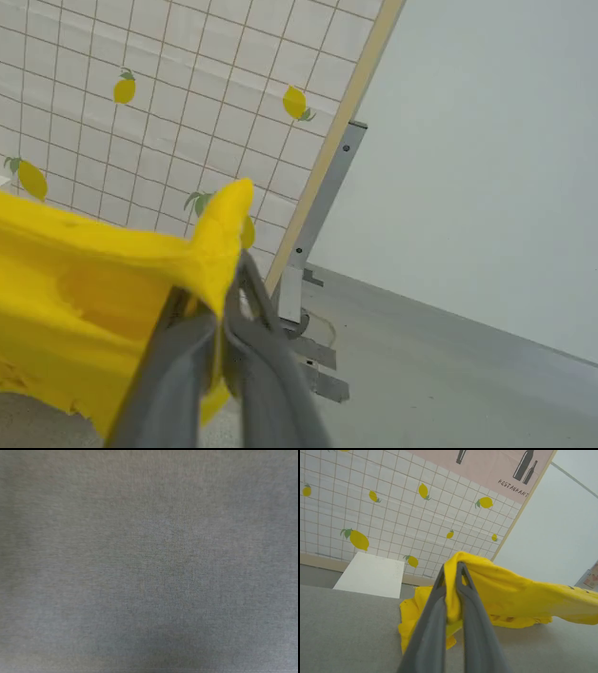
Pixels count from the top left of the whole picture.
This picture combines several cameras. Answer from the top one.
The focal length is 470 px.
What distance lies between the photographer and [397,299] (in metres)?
0.96

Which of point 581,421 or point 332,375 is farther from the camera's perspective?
point 581,421

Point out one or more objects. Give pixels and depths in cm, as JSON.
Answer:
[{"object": "plain white wall", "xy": [595, 114], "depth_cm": 77.7}]

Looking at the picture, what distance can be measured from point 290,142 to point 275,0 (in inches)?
6.99

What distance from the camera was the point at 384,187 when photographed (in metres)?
0.85

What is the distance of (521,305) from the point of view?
3.109 ft

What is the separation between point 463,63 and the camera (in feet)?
2.46

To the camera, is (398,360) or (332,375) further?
(398,360)

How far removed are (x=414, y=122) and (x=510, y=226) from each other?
0.813 feet

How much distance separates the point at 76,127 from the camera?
64.6 cm

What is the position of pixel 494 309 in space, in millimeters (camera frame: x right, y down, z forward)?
(355, 159, 956)

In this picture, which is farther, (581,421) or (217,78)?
(581,421)

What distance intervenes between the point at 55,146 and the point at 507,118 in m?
0.69

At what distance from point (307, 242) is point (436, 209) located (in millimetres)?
225

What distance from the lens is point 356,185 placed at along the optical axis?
0.85m

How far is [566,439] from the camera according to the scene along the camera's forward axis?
0.89 meters

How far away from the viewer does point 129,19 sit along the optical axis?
573 mm

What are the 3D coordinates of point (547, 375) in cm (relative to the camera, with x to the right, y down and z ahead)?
(47.5, 29.5, 102.2)
